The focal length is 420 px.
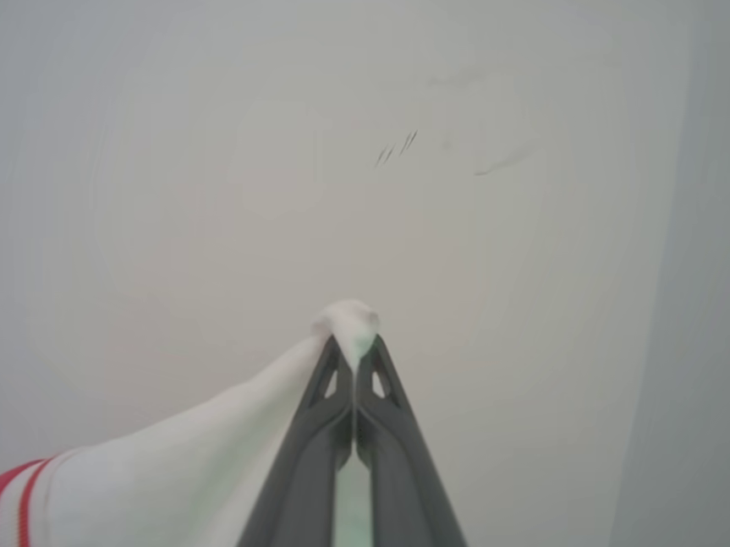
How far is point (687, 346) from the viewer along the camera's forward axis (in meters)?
0.337

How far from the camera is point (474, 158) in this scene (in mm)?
325

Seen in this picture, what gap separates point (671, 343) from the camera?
1.127 feet

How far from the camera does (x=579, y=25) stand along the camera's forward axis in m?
0.326

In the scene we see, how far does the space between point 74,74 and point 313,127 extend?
229 millimetres

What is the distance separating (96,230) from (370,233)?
0.832ft

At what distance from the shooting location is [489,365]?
36.2cm

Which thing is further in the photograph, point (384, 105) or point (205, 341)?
point (205, 341)

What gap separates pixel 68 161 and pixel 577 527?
1.862 ft

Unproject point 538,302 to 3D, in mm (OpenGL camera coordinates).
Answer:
(143, -24, -351)

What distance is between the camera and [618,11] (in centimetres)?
32.4

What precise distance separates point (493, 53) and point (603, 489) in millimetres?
380

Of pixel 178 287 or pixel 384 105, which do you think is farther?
pixel 178 287

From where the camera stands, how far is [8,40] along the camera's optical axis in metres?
0.359

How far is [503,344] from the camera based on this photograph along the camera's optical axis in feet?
1.174

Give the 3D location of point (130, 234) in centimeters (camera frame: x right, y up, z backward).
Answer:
(-21.4, 3.5, -37.6)

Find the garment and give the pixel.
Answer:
(172, 484)
